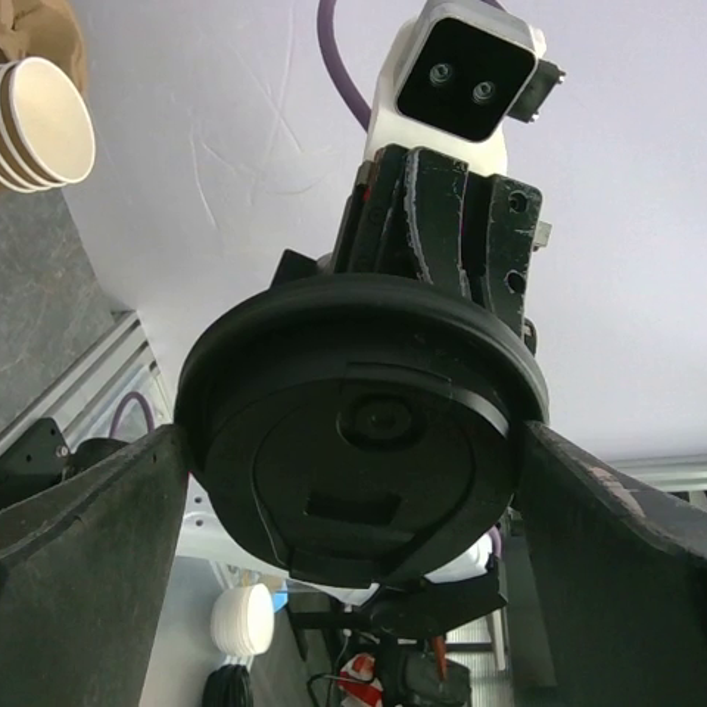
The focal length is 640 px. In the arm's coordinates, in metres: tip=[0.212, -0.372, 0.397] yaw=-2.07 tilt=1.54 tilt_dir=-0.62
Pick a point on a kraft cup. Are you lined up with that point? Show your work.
Kraft cup: at (44, 114)
Spot straight below the gripper: left of the picture
Gap right in the picture ≈ 0.090 m
Gap up in the picture ≈ 0.322 m
Picture right, in the arm's axes = (cos(yaw), sin(yaw)) = (cos(-2.07), sin(-2.07)) = (-0.479, -0.878)
Picture up, in the arm's axes = (-sin(yaw), cos(yaw)) = (0.878, -0.479)
Move = gap right * picture right + gap up * picture up = 0.090 * (-0.479, -0.878) + 0.322 * (0.878, -0.479) = (0.240, -0.233) m
Goal = tip + move = (0.212, -0.372) + (0.240, -0.233) = (0.452, -0.605) m
Length of the move = sqrt(0.240^2 + (-0.233)^2) = 0.334 m
Lined up (within 0.02 m)? 0.334 >= 0.02, so no
